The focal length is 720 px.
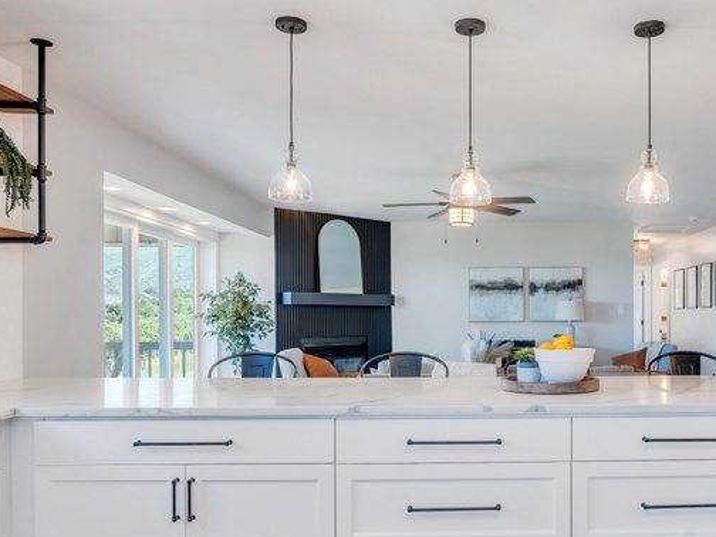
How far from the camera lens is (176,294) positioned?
6.83 m

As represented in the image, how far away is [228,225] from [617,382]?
454cm

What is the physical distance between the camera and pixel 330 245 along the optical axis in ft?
27.0

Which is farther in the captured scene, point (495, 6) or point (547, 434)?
point (495, 6)

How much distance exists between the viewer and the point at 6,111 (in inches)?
129

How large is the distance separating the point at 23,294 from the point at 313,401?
1817 millimetres

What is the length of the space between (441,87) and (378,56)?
19.7 inches

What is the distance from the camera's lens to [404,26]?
295 centimetres

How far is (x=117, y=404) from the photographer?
2.34m

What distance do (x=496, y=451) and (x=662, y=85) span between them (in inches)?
89.3

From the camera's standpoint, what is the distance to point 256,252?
772 centimetres

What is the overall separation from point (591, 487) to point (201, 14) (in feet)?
7.34

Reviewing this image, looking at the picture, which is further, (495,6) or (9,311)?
(9,311)

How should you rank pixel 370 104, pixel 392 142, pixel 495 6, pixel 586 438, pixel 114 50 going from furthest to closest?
pixel 392 142, pixel 370 104, pixel 114 50, pixel 495 6, pixel 586 438

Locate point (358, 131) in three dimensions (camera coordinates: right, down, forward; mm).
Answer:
(36, -825, 4609)

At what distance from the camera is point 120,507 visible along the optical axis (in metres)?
2.27

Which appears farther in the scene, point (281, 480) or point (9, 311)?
point (9, 311)

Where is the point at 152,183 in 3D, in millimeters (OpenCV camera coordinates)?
(-1244, -504, 4950)

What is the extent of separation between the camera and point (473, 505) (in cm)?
211

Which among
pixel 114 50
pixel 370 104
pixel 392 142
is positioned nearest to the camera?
pixel 114 50

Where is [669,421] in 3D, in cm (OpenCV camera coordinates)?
(95, 47, 204)

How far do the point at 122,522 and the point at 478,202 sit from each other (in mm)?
1887

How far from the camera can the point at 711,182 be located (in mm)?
5781
